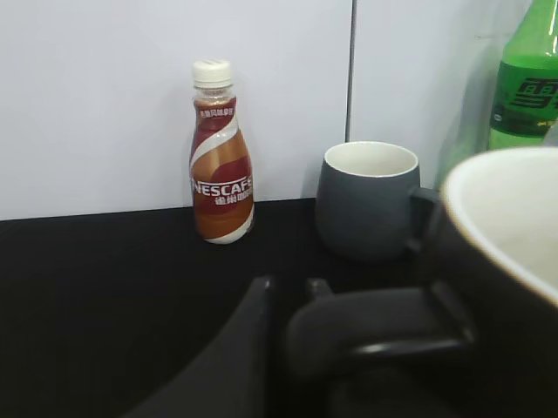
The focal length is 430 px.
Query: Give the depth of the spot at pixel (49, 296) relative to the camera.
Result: 33.3 cm.
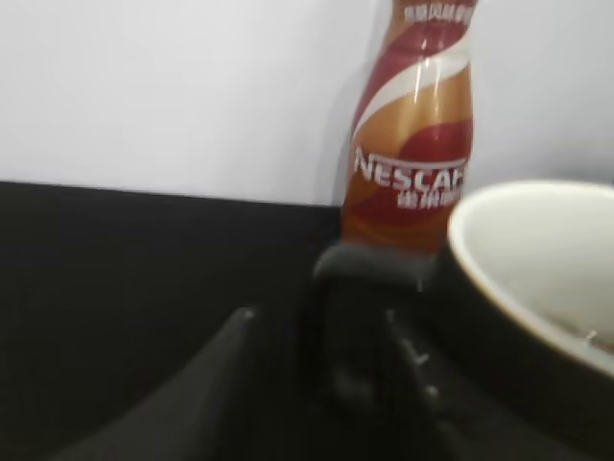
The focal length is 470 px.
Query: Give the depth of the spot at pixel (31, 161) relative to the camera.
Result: 29.7 cm.
